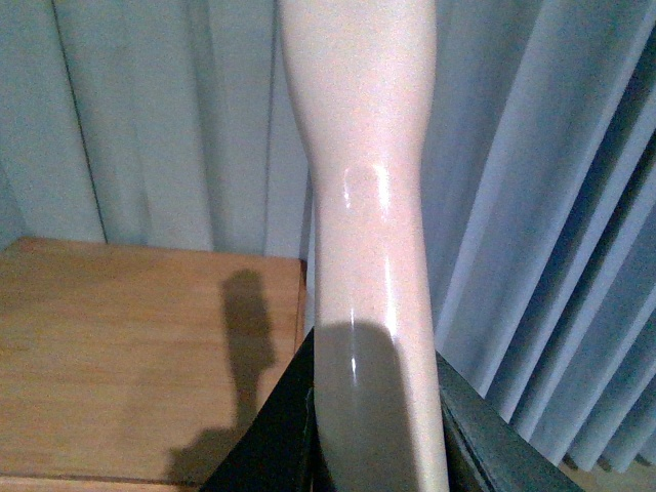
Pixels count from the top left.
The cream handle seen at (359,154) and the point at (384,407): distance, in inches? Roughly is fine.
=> 2
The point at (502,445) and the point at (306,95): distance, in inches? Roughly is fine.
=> 3
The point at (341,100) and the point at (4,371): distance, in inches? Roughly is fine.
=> 22
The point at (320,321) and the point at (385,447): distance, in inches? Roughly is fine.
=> 1
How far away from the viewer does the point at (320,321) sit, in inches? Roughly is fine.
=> 3
